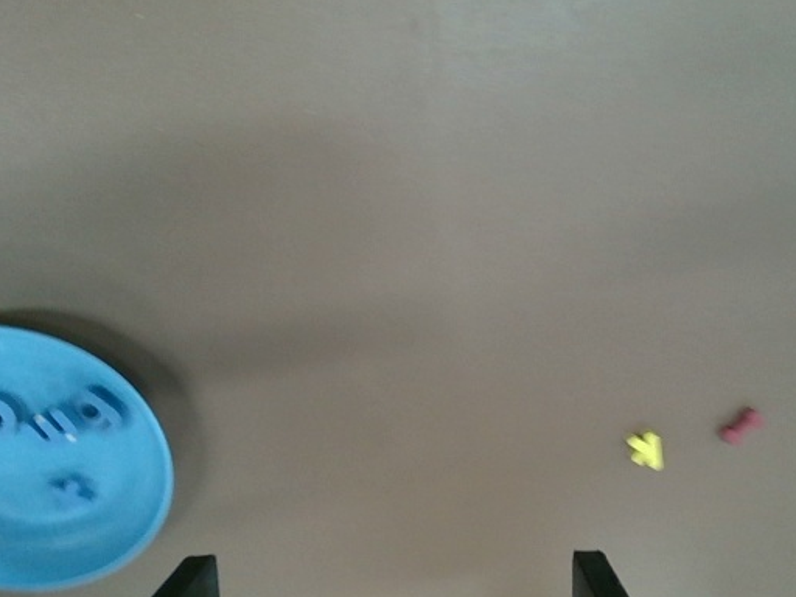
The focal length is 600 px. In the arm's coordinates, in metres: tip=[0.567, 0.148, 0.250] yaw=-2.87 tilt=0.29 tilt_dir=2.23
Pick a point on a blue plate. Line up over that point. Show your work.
Blue plate: pixel (53, 465)
Going straight down, the gripper lands at: (370, 290)
Error right in the picture ≈ -0.222 m
Error up in the picture ≈ -0.110 m
Picture right, in the arm's axes = (cos(yaw), sin(yaw)) = (cos(-2.87), sin(-2.87)) = (-0.963, -0.268)
Picture up, in the arm's axes = (-sin(yaw), cos(yaw)) = (0.268, -0.963)
Move = error right × picture right + error up × picture up = -0.222 × (-0.963, -0.268) + (-0.110) × (0.268, -0.963) = (0.184, 0.165) m
Target = tip + move = (0.567, 0.148) + (0.184, 0.165) = (0.751, 0.313) m
Distance to move = √(0.184² + 0.165²) = 0.247 m
Lined up to begin with (within 0.02 m)? 0.247 ≥ 0.02, so no
